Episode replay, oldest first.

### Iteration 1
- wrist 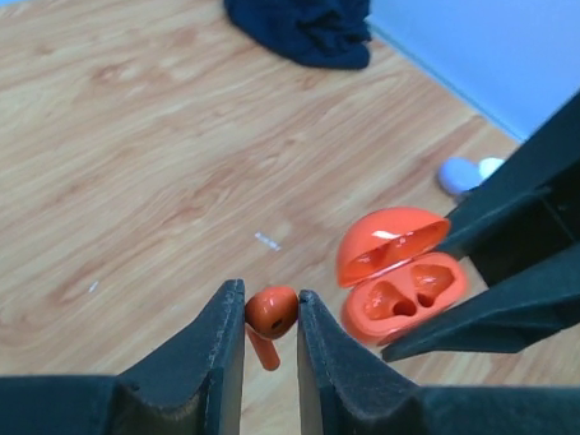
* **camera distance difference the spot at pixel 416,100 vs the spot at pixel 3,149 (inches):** 8.3
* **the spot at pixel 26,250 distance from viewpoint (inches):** 15.4
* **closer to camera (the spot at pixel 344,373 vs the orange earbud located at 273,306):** spot at pixel 344,373
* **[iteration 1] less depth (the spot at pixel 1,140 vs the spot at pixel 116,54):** spot at pixel 1,140
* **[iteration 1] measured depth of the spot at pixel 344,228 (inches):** 19.4

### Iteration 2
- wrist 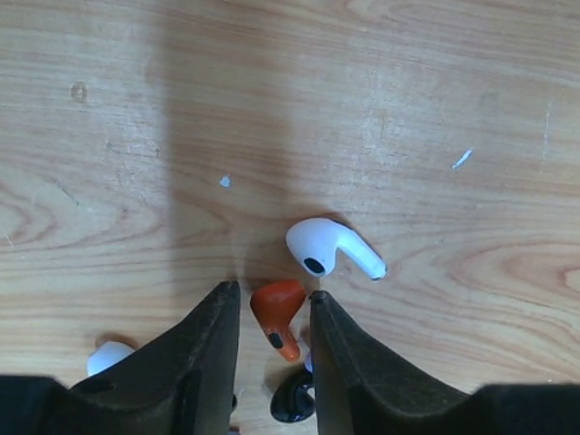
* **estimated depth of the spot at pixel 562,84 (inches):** 5.1
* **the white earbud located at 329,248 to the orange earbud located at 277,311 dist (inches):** 1.1
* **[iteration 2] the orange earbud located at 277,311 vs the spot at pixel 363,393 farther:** orange earbud located at 277,311
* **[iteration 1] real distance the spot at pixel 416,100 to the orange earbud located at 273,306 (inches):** 22.3
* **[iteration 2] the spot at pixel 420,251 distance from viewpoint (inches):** 5.9
